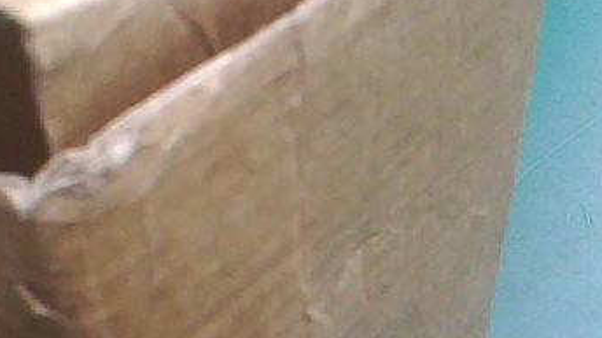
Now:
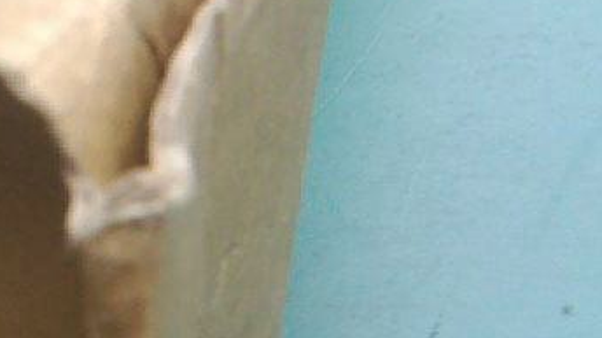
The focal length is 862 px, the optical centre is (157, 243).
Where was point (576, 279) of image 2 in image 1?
out of view
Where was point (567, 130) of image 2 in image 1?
out of view
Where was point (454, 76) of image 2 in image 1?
out of view
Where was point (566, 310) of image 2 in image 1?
out of view
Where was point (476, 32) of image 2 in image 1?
out of view
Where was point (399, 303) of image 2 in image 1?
out of view
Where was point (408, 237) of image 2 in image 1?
out of view
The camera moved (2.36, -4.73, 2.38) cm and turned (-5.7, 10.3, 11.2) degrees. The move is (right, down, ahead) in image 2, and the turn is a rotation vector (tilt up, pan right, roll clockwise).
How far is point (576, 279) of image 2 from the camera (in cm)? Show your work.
In image 1: out of view, so can't triangulate
Depth ≈ 24.5 cm
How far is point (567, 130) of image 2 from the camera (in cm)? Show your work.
In image 1: out of view, so can't triangulate
Depth ≈ 26.8 cm
